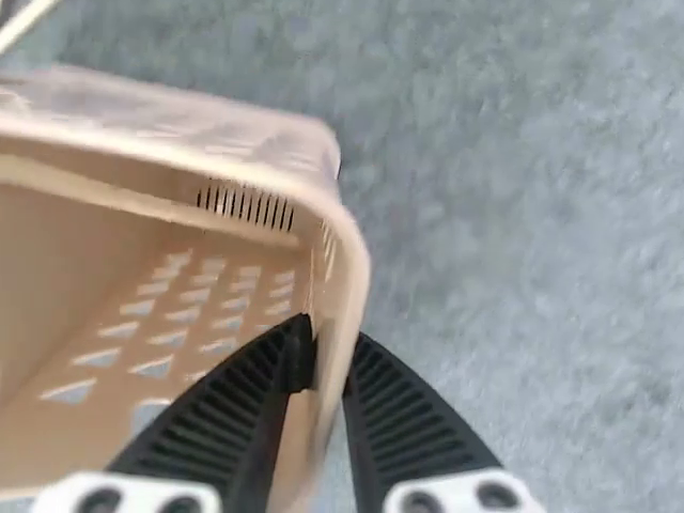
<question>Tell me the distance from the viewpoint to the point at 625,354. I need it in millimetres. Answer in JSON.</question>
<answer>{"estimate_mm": 265}</answer>
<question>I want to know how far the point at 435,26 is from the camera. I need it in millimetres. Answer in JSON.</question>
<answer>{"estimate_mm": 227}</answer>
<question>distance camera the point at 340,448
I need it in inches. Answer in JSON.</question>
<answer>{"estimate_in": 10.6}</answer>
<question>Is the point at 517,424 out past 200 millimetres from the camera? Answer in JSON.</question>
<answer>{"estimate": true}</answer>
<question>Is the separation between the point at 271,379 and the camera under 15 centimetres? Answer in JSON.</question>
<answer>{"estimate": true}</answer>
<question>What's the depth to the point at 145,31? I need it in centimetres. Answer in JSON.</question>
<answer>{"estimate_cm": 22.1}</answer>
